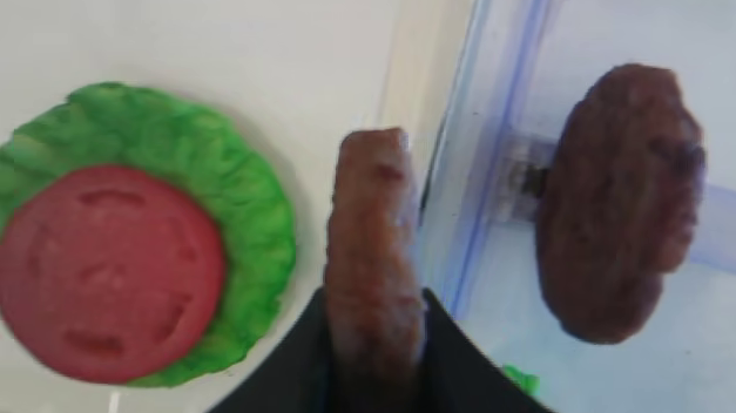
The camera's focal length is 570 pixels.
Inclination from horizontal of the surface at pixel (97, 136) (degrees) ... 8
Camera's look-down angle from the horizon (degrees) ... 82
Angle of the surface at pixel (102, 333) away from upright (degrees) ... 85
